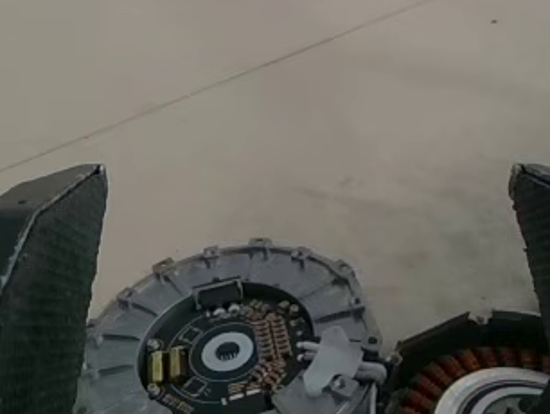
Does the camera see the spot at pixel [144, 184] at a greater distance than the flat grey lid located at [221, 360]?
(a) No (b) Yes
b
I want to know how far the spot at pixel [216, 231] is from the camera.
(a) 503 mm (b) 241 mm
b
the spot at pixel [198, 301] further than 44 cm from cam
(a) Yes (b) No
b
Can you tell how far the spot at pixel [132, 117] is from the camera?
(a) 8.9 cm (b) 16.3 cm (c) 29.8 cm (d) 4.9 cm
c
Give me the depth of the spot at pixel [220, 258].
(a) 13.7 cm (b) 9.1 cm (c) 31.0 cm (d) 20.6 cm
d
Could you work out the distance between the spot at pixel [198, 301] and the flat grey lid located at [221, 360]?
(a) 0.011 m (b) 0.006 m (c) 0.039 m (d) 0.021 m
d
